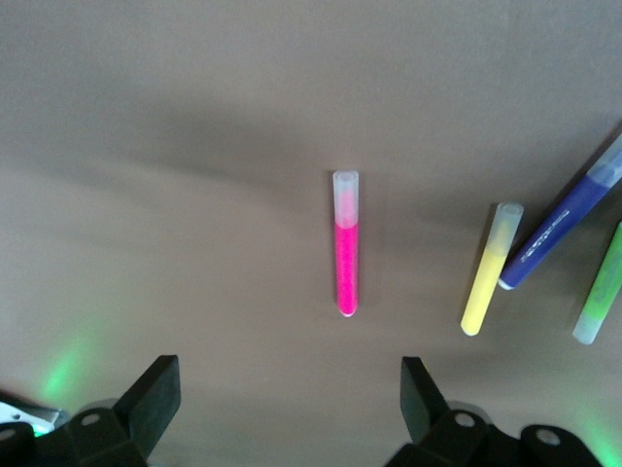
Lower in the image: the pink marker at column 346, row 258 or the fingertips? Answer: In the image, the fingertips appear lower than the pink marker at column 346, row 258.
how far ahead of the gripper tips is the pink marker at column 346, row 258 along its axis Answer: 104 mm from the fingertips.
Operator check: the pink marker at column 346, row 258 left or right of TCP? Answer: Right!
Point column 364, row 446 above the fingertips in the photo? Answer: No.
